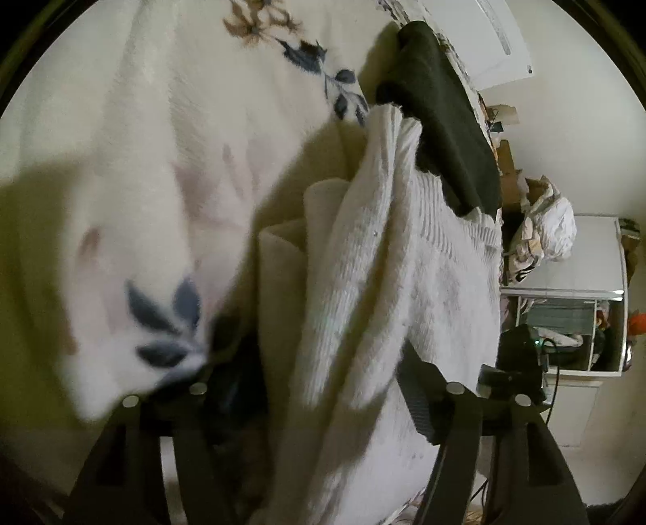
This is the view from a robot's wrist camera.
measured depth of point (502, 137):
1365 mm
point (529, 269) depth (from camera):
1409 mm
point (204, 274) depth:
78 mm
camera-to-point (158, 257) distance:
64 mm
depth of point (188, 186):
70 mm
